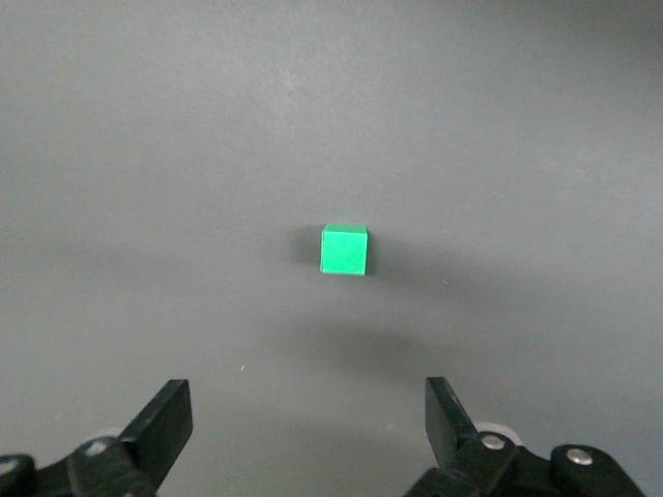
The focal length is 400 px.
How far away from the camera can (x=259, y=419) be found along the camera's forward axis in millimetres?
404

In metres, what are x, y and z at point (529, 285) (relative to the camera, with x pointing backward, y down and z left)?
(-0.362, 0.029, -0.177)

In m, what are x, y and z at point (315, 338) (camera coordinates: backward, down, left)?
(-0.381, 0.081, 0.018)

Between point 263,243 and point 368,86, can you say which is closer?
point 368,86

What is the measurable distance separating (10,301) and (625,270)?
0.573m

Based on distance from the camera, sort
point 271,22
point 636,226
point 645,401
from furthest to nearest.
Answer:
point 645,401 > point 636,226 > point 271,22

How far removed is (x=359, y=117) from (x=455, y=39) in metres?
0.096

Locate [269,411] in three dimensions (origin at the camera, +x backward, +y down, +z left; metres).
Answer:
(-0.401, 0.159, 0.065)

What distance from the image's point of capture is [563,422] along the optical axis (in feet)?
1.287

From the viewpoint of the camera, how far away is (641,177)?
0.337 metres

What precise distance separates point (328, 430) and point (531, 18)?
0.408 metres

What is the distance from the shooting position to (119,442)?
0.109m

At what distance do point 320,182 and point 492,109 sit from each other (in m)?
0.155

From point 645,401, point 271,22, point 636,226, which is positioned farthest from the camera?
point 645,401

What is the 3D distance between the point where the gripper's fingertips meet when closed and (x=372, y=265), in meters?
0.210

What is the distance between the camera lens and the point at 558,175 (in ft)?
1.114

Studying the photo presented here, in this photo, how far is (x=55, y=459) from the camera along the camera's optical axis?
1.387 ft

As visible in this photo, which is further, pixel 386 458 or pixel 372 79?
pixel 386 458

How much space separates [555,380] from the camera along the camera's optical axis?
1.254ft

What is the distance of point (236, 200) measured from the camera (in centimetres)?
35.4

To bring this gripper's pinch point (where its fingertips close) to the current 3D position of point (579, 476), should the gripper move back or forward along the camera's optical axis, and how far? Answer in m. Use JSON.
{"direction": "back", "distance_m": 0.075}

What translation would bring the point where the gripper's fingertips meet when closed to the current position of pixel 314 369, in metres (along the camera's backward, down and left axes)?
(-0.224, 0.050, 0.009)

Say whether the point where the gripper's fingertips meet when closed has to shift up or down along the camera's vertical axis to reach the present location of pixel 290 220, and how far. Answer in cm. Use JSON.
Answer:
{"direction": "up", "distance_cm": 9.1}

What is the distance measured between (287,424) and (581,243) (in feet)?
1.067

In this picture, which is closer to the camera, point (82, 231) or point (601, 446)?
point (82, 231)

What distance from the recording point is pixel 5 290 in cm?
38.1

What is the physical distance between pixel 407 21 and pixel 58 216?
1.141 feet
